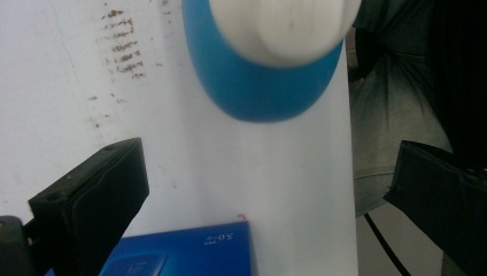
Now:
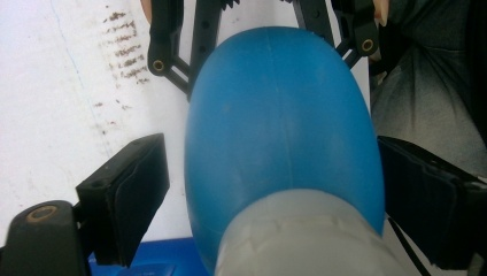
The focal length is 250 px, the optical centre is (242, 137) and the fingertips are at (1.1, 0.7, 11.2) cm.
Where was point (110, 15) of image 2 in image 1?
[108, 12]
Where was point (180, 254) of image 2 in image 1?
[172, 244]
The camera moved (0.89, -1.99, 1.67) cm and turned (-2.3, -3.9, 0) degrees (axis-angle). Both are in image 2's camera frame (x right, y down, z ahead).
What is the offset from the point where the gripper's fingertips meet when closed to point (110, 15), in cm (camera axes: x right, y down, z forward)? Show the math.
In image 1: (108, 12)
Lens distortion: small
Corrected for the turn = (108, 12) rotated by (2.3, 3.9, 0) degrees = (127, 4)
Disparity in x = 127 - 110 = 17 px
Pixels from centre = 127 - 242 = -115 px
Depth = (focal length · move right - pixels from centre · move ahead) / disparity = (250 · 0.89 - (-115) · 1.67) / 17 = (222.5 - (-192.05)) / 17 = 414.55 / 17 = 24.4 cm
Right of the camera ≈ -13.1 cm
Down from the camera ≈ -12.1 cm
Offset = (right, down, depth) - fingertips = (-13.1, -12.1, 24.4) - (1.1, 0.7, 11.2) = (-14.2, -12.8, 13.2) cm
Between the fingers? no
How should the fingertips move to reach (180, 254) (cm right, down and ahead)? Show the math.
In image 1: (172, 244)
Lens distortion: small
Corrected for the turn = (172, 244) rotated by (2.3, 3.9, 0) degrees = (191, 231)
Disparity in y = 231 - 254 = -23 px
Pixels from centre = 231 - 137 = 94 px
Depth = (focal length · move down - pixels from centre · move ahead) / disparity = (250 · (-1.99) - 94 · 1.67) / (-23) = (-497.5 - 156.98) / (-23) = -654.48 / (-23) = 28.5 cm
Right of the camera ≈ -7.1 cm
Down from the camera ≈ 13.5 cm
Offset = (right, down, depth) - fingertips = (-7.1, 13.5, 28.5) - (1.1, 0.7, 11.2) = (-8.2, 12.8, 17.3) cm
Between the fingers? no
